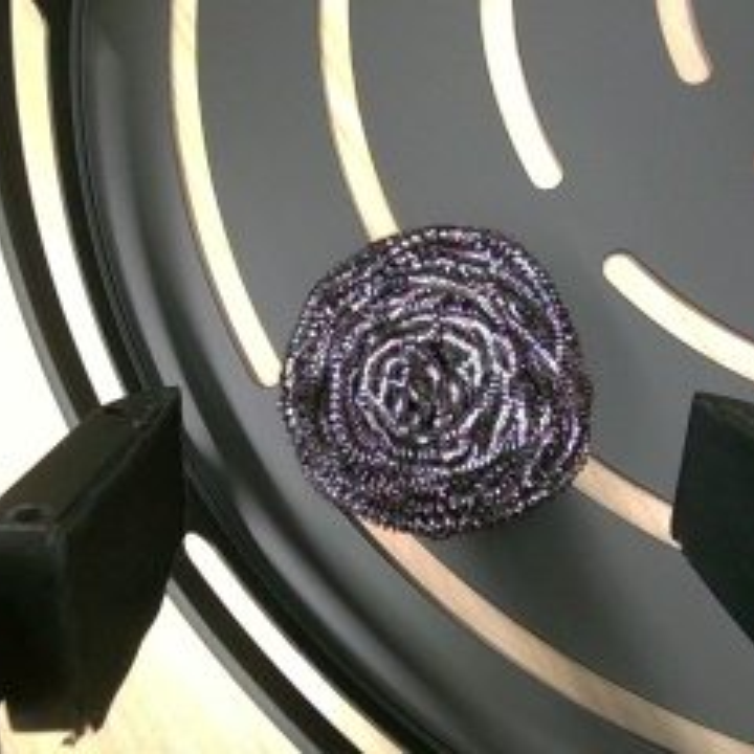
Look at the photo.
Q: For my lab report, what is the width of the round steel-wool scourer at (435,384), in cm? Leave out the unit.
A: 5.4
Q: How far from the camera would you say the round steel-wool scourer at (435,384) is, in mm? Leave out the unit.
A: 120
